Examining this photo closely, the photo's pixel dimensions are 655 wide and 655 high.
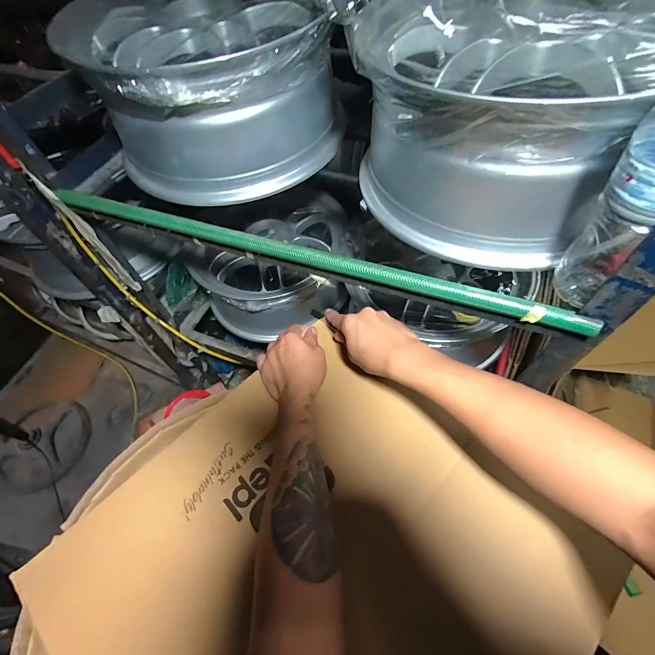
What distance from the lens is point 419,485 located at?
1.454ft

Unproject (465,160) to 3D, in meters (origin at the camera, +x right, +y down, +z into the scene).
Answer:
(0.160, -0.193, 0.412)

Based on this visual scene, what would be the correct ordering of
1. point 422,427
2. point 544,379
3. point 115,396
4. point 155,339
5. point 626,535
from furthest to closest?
point 115,396 → point 155,339 → point 544,379 → point 422,427 → point 626,535

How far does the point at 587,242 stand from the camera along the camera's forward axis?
386mm

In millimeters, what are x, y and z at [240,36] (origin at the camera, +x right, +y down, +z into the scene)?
(-135, -449, 550)

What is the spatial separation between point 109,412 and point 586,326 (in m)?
2.015

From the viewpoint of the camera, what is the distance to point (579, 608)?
349 mm

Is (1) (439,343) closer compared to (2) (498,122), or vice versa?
(2) (498,122)

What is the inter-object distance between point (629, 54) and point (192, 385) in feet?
5.216

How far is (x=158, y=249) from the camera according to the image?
120.6cm

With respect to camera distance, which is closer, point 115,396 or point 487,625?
point 487,625

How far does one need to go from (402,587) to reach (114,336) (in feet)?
5.646

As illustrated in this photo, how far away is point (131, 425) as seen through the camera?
1788 mm

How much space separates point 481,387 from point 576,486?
0.341 feet

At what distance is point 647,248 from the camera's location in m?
0.332

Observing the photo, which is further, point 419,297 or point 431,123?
point 419,297

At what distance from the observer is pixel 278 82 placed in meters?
0.543

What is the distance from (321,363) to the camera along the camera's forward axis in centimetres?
49.4

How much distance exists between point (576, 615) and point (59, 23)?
100.4cm

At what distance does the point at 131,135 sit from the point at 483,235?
594 millimetres

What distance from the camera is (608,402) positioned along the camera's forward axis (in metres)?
1.657

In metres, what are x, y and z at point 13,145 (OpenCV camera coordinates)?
(-0.545, -0.316, 0.617)

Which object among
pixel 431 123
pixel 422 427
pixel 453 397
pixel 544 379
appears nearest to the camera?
pixel 453 397
